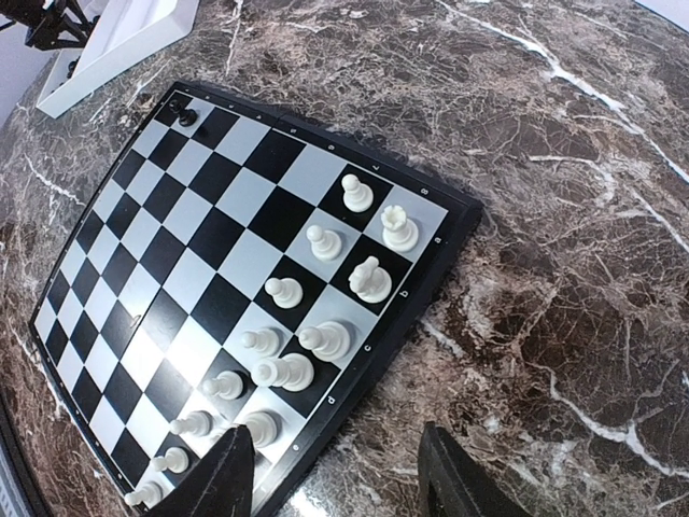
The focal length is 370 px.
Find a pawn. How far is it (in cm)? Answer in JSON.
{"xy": [326, 242], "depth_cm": 18.7}
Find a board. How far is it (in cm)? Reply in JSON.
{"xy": [201, 212], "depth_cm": 22.9}
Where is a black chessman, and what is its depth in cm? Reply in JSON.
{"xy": [187, 117], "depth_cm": 25.5}
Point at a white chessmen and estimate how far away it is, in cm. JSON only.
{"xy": [369, 280], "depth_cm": 16.0}
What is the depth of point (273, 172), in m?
0.221
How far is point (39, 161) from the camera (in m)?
0.381
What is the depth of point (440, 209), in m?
0.183
